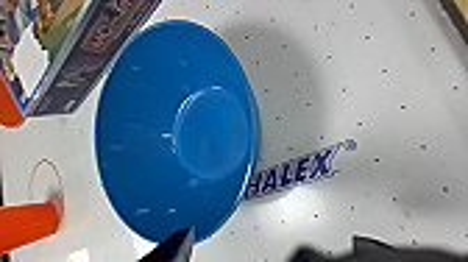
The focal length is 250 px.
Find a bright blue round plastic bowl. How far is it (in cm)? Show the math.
Pixel: (176, 121)
Opposite edges: (96, 131), (254, 131)
Size in pixels = 254 − 96 = 158 px
Actual size ≈ 14.4 cm
Distance = focal length × actual size / size in pixels = 250 × 14.4 / 158 = 22.8 cm
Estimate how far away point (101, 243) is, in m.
0.334
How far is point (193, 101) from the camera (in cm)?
23.7
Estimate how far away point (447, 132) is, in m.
0.139
